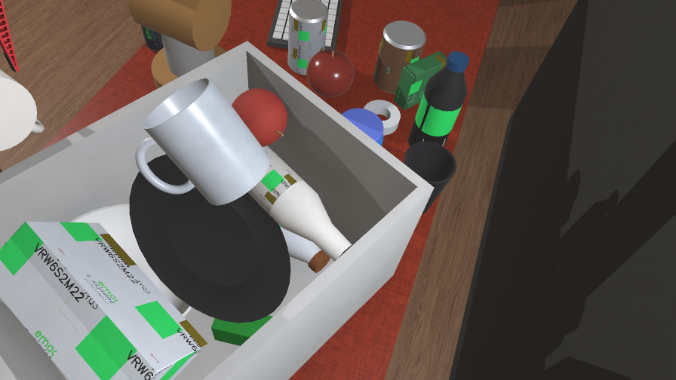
What is the depth value of the plate located at column 210, row 247? 56.1 centimetres
Tell me which of the bottle located at column 441, row 102 and the surface at column 347, row 165 is more distant from the lens. the bottle located at column 441, row 102
Now find how far the can located at column 305, row 32 is from the bottle located at column 441, row 102. 26.6 centimetres
